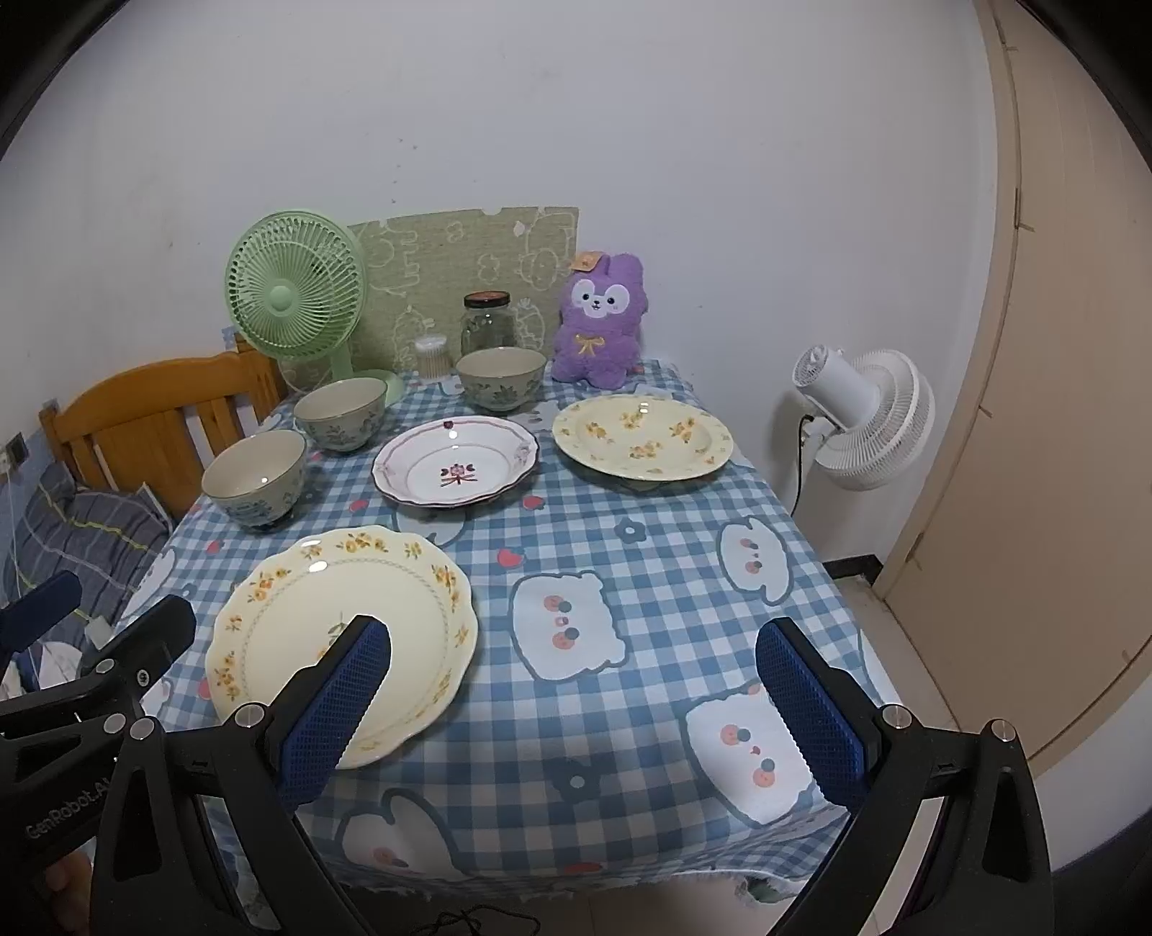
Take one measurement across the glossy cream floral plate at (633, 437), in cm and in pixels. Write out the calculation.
Real size: about 20.2 cm
Edges: (553, 428), (733, 447)
Size in the image = sqrt((733 - 553)^2 + (447 - 428)^2) = 181 px
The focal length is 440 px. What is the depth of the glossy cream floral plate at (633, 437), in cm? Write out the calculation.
Depth = focal length * real size / size in the image = 440 * 20.2 / 181 = 49.1 cm
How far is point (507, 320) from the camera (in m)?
0.640
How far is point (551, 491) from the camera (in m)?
0.453
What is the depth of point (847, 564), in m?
1.260
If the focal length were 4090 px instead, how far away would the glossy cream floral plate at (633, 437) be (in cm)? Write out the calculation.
Depth = focal length * real size / size in the image = 4090 * 20.2 / 181 = 456.5 cm
